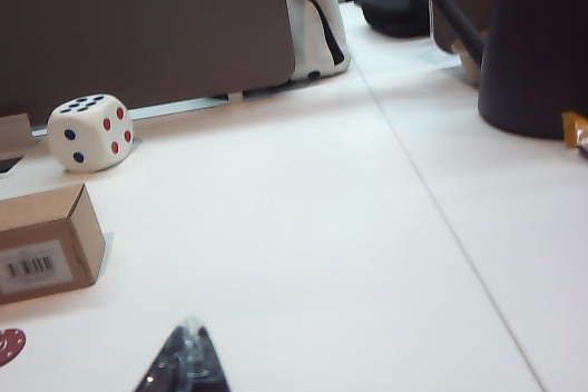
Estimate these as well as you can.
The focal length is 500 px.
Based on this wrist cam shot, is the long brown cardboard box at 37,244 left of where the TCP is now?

yes

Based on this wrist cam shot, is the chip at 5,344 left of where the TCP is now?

yes

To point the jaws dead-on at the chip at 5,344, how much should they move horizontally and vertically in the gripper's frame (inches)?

6.6 to the left / 9.9 down

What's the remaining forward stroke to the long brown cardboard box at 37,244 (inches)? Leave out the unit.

9.3

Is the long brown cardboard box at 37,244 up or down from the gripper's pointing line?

down

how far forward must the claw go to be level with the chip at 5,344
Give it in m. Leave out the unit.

0.173

